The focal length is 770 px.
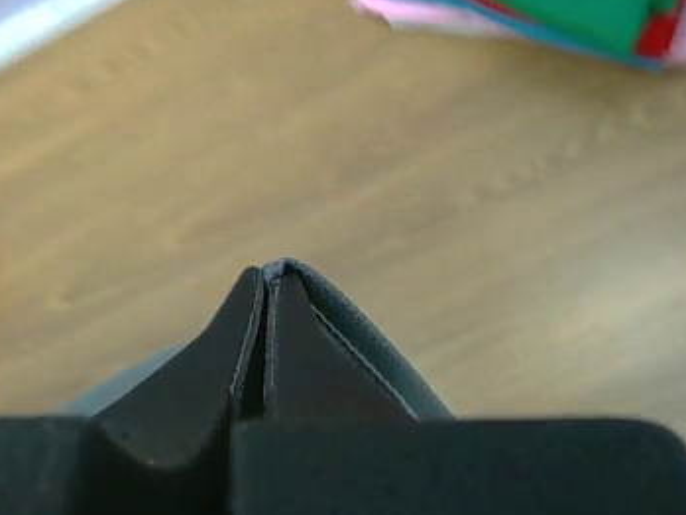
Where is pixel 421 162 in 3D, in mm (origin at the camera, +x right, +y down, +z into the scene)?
(54, -67, 537)

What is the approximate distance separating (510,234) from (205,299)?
0.731 ft

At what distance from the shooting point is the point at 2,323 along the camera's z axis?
0.621 m

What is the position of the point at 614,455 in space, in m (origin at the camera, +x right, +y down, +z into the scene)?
(0.012, 0.008, 0.035)

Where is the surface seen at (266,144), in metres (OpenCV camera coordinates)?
(-0.058, -0.086, 0.576)

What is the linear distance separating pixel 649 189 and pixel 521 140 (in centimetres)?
8.5

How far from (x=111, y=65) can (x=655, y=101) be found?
426 mm

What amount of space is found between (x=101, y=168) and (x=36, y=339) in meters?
0.146

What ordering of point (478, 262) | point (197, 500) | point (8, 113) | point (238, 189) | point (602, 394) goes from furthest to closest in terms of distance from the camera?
1. point (8, 113)
2. point (238, 189)
3. point (478, 262)
4. point (602, 394)
5. point (197, 500)

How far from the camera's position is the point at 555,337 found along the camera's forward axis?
1.611 feet

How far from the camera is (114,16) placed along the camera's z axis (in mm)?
644

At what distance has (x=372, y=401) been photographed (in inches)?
3.44

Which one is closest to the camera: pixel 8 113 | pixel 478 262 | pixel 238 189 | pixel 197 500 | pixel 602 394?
pixel 197 500

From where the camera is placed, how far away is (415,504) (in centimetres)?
3.3

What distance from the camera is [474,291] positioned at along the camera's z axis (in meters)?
0.510

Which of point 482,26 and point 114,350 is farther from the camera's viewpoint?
point 114,350

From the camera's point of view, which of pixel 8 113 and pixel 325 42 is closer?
pixel 325 42

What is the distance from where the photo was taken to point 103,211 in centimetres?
61.0

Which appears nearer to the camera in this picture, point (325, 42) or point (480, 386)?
point (480, 386)

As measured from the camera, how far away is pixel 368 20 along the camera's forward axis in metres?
0.569

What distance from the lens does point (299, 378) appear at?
9.4 centimetres

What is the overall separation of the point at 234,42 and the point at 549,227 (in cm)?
28.4

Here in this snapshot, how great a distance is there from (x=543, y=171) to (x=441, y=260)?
88 millimetres
